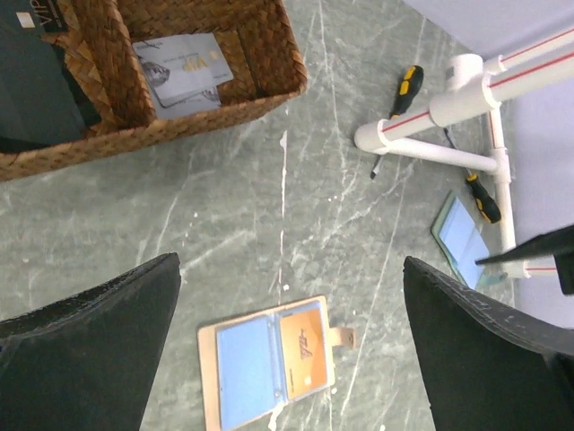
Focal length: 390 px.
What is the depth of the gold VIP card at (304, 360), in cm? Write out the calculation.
Physical size ≈ 8.9 cm
Edges: (299, 311), (308, 393)
Size in the image = √((308 - 299)² + (393 - 311)²) = 82 px
Depth = focal length · physical size / size in the image = 390 · 8.9 / 82 = 42.3 cm
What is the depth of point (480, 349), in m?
0.08
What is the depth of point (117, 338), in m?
0.10
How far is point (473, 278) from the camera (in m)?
0.66
